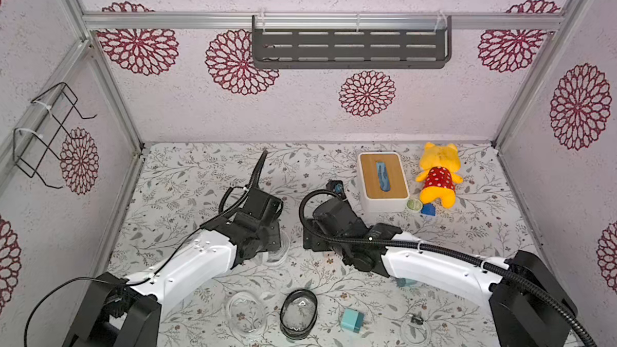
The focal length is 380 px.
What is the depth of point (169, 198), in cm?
110.7
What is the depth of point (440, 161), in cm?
109.4
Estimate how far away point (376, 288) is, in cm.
93.1
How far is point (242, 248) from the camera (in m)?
0.635
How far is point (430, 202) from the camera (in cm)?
108.0
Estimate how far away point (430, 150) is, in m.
1.150
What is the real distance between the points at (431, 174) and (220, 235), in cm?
68.4
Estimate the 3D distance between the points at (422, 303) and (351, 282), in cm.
17.1
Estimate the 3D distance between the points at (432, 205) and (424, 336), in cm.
37.5
